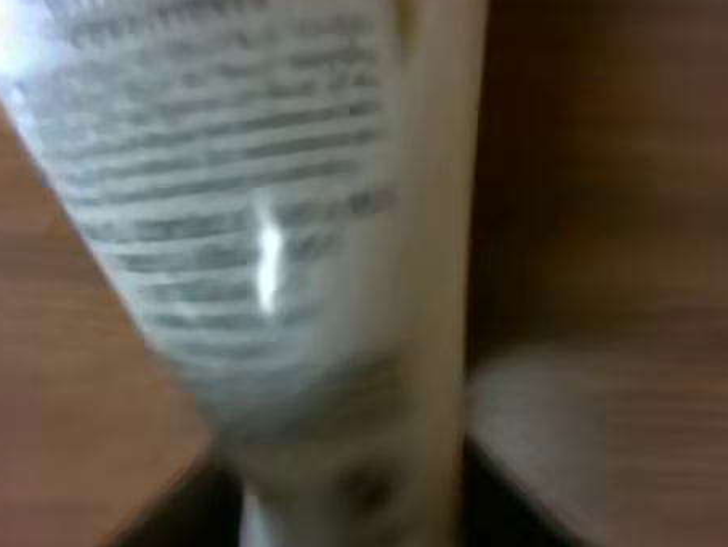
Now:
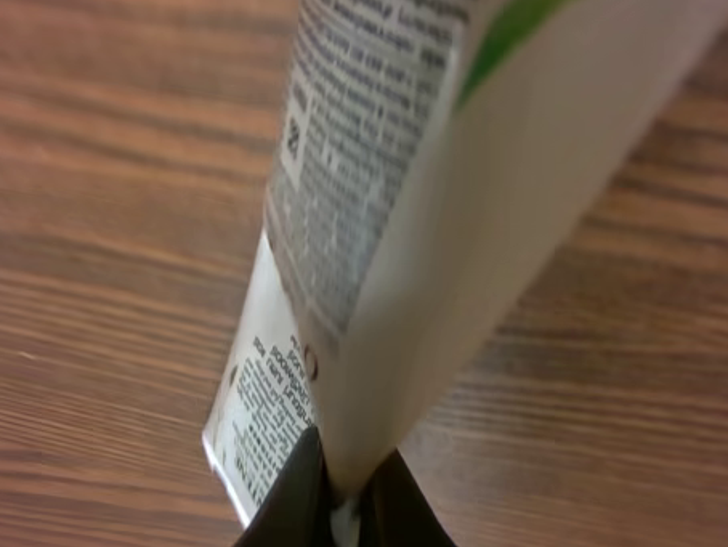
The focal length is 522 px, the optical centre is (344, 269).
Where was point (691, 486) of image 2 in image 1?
out of view
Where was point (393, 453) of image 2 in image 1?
on the gripper
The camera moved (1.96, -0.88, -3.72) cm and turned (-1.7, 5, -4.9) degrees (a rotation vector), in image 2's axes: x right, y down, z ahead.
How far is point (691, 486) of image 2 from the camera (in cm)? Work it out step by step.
Same point in image 1: out of view, so can't triangulate
Depth by eye ≈ 14.5 cm
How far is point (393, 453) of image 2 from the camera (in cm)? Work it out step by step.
Same point in image 1: it moves with the camera, so can't triangulate
Depth by eye ≈ 8.2 cm
